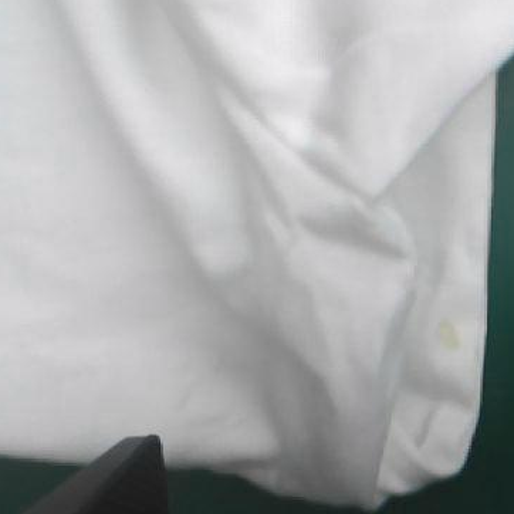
in gripper-cam coordinates, is the cloth @ column 193, row 213 an up move or a down move?
Answer:
up
Is the cloth @ column 193, row 213 on the left or right of the gripper as seen in the photo?
Answer:
left
What is the depth value of the cloth @ column 193, row 213, in centimetres? No need to be exact. Write numbers in words.
Answer:
twelve centimetres
